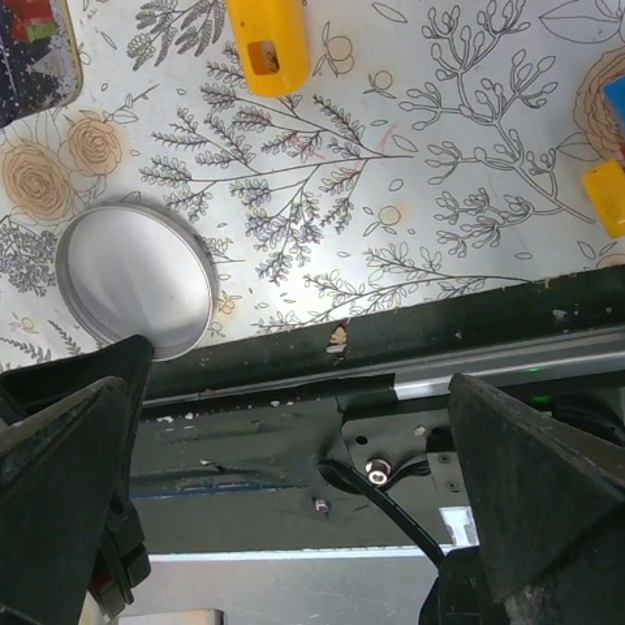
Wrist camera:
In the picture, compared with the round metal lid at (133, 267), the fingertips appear lower.
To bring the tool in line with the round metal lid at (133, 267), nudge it left.
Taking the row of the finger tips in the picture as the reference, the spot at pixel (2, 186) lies above it.
